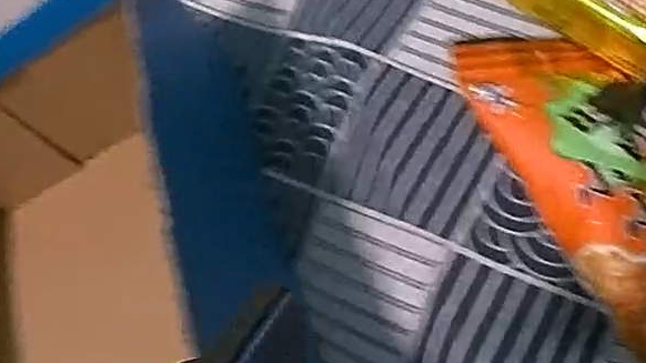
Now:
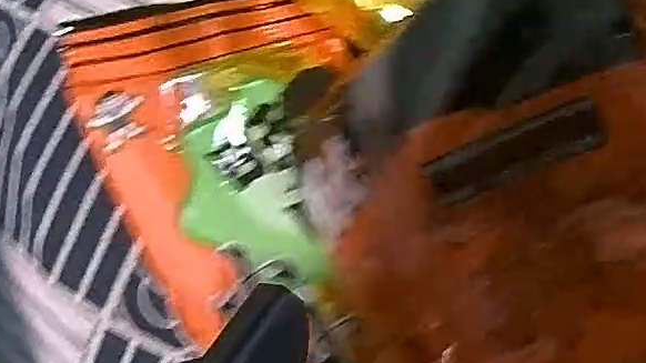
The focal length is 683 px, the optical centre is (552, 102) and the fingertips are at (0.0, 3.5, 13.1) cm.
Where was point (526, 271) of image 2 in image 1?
out of view
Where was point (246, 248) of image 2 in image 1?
[595, 162]
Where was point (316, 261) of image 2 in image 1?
[638, 169]
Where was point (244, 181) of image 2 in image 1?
[588, 130]
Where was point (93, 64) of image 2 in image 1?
[473, 68]
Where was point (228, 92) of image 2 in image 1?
[565, 87]
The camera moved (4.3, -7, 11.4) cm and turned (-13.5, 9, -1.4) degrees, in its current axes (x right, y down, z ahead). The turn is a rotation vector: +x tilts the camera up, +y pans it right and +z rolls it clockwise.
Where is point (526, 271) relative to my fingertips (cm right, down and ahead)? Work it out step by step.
Same point in image 1: out of view, so can't triangulate
Estimated depth ≈ 10.3 cm
Right of the camera = (x − centre x) × depth / focal length = (526 − 552) × 10.3 / 683 = -0.4 cm
Down from the camera = (y − centre y) × depth / focal length = (271 − 102) × 10.3 / 683 = 2.5 cm
From the fingertips = (right, down, depth) − fingertips = (-0.4, 2.5, 10.3) − (0.0, 3.5, 13.1) = (-0.4, -1.0, -2.8) cm
If I closed now, would that point be between the fingertips? maybe
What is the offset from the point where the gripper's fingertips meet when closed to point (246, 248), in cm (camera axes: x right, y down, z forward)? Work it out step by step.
Same point in image 1: (595, 162)
Lens distortion: noticeable, but triangulation still works here
With the camera's turn undone = (595, 162) rotated by (13.5, -9, 1.4) degrees = (487, 0)
Disparity in y = 0 − 248 = -248 px
Pixels from centre = 0 − 102 = -102 px
Depth = (focal length × move down − pixels from centre × move ahead) / disparity = (683 × (-7) − (-102) × 11.4) / (-248) = (-4781 − (-1162.8)) / (-248) = -3618.2 / (-248) = 14.6 cm
Right of the camera ≈ -7.2 cm
Down from the camera ≈ 3.4 cm
From the fingertips = (right, down, depth) − fingertips = (-7.2, 3.4, 14.6) − (0.0, 3.5, 13.1) = (-7.2, -0.1, 1.5) cm
If I closed now, would that point be between the fingertips? no
